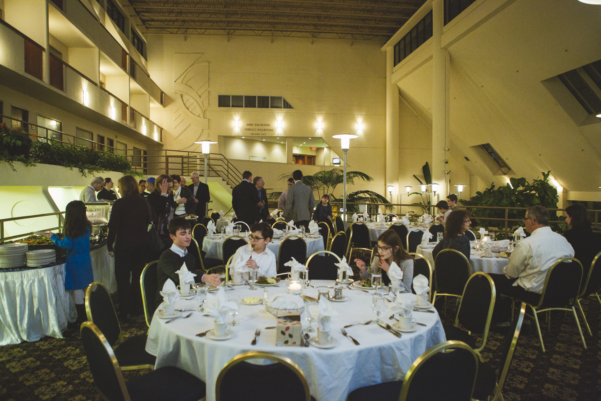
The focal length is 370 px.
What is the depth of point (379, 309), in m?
2.125
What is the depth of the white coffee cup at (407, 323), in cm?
197.9
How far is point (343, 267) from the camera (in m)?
2.825
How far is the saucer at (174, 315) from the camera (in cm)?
216.5
